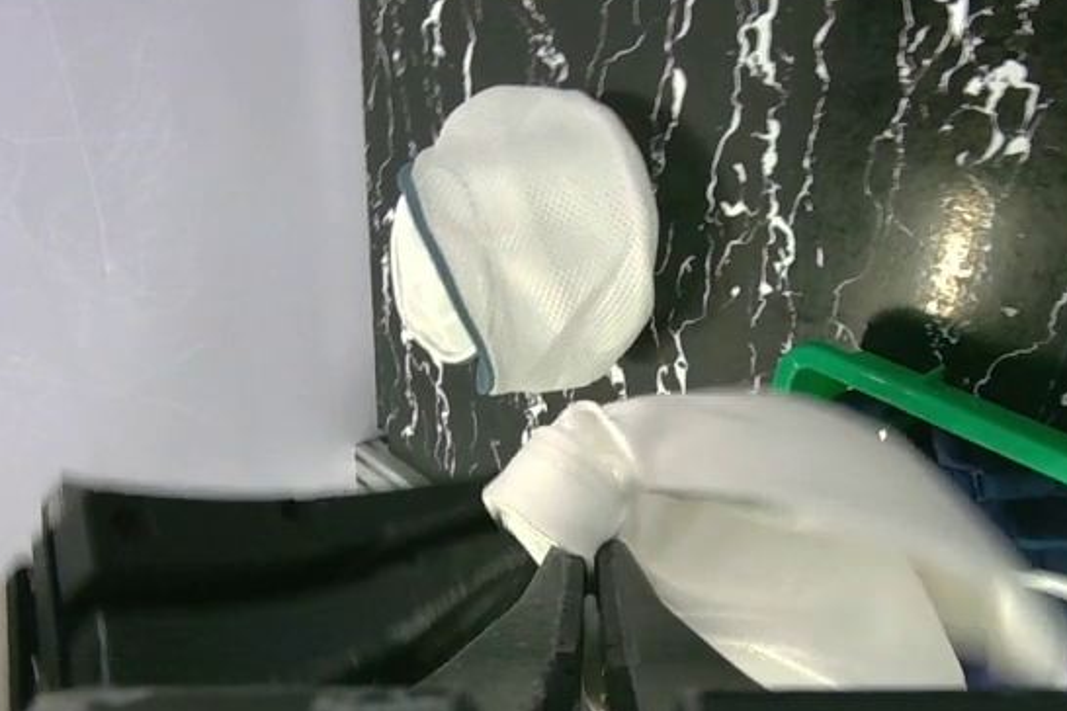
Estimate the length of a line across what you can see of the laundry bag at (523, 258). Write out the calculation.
Physical size ≈ 19.0 cm
Endpoints: (523, 86), (523, 391)
Size in pixels = 391 − 86 = 305 px
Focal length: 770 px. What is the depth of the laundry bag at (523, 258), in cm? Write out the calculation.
Distance = focal length × physical size / size in pixels = 770 × 19.0 / 305 = 48.0 cm
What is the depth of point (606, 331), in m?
0.476
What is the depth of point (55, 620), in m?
0.137
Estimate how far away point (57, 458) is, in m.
0.639
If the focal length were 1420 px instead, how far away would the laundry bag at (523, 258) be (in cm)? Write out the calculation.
Distance = focal length × physical size / size in pixels = 1420 × 19.0 / 305 = 88.5 cm
